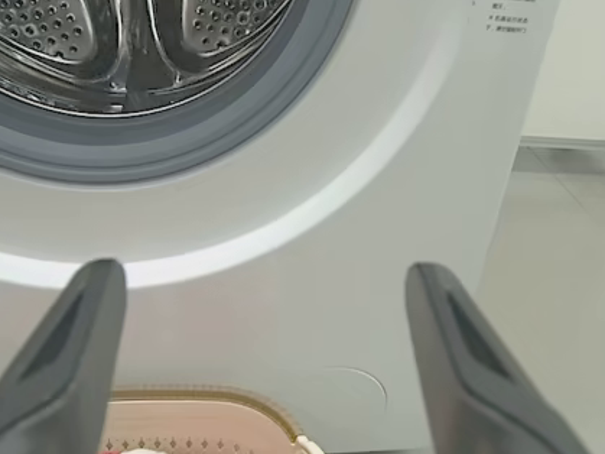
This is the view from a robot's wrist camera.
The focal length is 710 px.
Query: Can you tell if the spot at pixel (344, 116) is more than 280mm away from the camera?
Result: Yep.
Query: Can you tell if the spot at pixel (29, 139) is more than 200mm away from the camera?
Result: Yep.
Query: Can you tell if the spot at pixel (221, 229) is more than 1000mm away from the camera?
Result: Nope.
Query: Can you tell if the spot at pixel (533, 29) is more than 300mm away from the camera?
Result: Yep.
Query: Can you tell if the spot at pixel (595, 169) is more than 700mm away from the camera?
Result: Yep.
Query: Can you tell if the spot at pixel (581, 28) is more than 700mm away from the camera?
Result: Yep.
